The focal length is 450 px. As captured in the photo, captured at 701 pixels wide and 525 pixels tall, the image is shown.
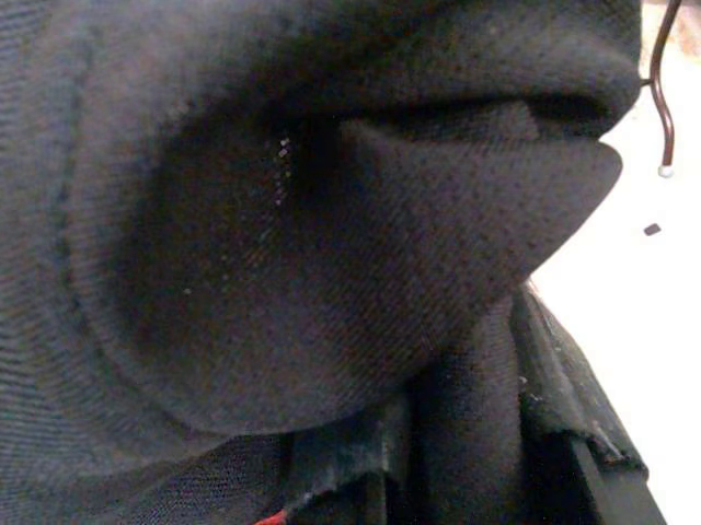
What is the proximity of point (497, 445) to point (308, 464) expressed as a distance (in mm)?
25

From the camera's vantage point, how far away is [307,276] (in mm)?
55

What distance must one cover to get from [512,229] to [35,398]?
0.063 metres

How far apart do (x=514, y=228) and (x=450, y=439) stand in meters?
0.028

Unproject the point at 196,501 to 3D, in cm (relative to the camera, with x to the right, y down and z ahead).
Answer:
(-3.1, 4.8, 8.7)

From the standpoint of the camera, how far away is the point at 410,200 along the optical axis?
0.052m

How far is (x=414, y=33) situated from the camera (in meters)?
0.051

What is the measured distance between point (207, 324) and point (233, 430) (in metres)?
0.014

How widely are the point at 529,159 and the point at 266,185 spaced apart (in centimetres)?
3.3

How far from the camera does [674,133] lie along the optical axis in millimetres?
774

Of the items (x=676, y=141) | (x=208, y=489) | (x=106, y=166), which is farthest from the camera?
(x=676, y=141)

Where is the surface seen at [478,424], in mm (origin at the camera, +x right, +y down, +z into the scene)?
(16, 21, 55)

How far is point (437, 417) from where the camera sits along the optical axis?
0.187 feet

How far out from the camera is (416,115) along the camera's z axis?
5.4 centimetres

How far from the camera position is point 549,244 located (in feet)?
0.175

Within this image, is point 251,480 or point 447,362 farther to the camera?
point 251,480

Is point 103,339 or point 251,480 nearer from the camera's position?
point 103,339

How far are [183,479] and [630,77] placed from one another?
0.101m

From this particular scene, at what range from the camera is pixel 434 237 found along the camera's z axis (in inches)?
2.05

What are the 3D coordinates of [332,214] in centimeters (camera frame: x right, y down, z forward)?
(-0.2, -0.6, 5.6)

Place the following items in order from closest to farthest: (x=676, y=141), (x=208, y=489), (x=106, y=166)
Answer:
(x=106, y=166), (x=208, y=489), (x=676, y=141)

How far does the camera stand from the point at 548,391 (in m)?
0.058

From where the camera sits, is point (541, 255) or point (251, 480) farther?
point (251, 480)
